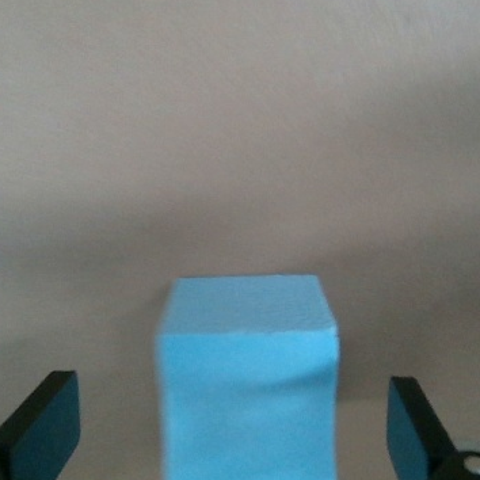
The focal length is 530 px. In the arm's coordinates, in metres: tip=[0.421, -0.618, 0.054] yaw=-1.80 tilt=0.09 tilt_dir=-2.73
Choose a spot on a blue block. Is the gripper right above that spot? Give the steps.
Blue block: pixel (246, 407)
Where the gripper would land: (234, 406)
Gap right in the image ≈ 0.004 m
Gap up in the image ≈ 0.005 m
Image right, in the arm's axes = (cos(yaw), sin(yaw)) = (cos(-1.80), sin(-1.80)) = (-0.227, -0.974)
Image up, in the arm's axes = (-sin(yaw), cos(yaw)) = (0.974, -0.227)
Move = gap right * image right + gap up * image up = 0.004 * (-0.227, -0.974) + 0.005 * (0.974, -0.227) = (0.004, -0.005) m
Target = tip + move = (0.421, -0.618) + (0.004, -0.005) = (0.425, -0.623) m
Length of the move = sqrt(0.004^2 + (-0.005)^2) = 0.006 m
Lined up (within 0.02 m)? 0.006 < 0.02, so yes
